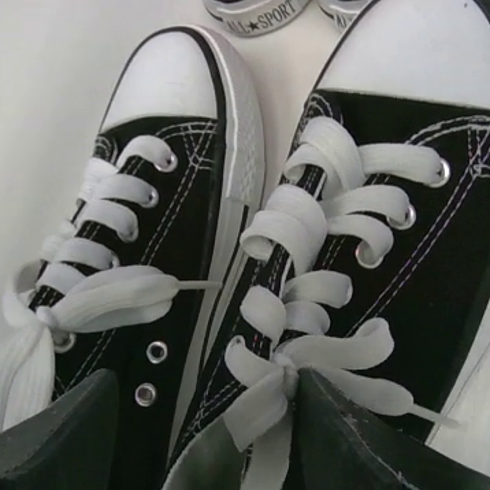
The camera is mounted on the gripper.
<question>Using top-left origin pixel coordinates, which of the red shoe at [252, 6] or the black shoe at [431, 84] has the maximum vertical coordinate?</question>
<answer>the black shoe</answer>
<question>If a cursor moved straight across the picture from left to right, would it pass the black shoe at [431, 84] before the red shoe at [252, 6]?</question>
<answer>no</answer>
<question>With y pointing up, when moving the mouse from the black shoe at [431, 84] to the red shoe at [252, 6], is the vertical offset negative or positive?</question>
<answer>positive</answer>
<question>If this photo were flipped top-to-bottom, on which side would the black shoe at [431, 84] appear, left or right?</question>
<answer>right</answer>
